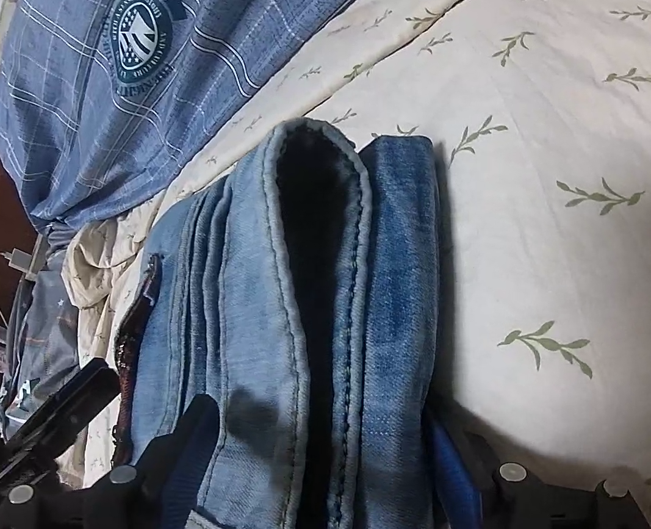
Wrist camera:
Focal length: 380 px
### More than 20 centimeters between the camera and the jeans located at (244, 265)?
no

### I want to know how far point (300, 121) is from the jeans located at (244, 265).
approximately 5.0 centimeters

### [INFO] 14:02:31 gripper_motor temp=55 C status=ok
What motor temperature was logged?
55 C

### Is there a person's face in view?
No, there isn't.

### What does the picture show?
Folded blue denim lies between black gripper parts on a cream sheet with a green leaf print, with a blue plaid cloth at the upper left.

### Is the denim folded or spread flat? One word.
Folded

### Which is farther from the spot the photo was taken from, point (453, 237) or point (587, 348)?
point (453, 237)

